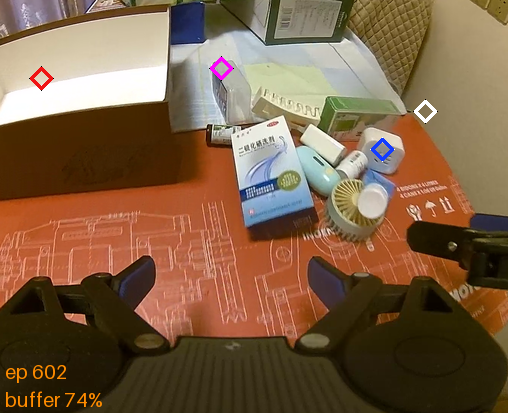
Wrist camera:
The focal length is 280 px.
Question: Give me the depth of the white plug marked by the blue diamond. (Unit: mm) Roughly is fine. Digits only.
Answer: 332

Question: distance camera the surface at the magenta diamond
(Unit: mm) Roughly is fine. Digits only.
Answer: 343

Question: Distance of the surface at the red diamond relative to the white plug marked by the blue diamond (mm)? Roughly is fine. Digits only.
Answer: 554

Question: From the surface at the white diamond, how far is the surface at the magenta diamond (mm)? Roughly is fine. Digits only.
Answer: 885

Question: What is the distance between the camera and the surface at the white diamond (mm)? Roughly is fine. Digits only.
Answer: 874

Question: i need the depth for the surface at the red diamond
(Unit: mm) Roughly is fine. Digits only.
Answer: 351

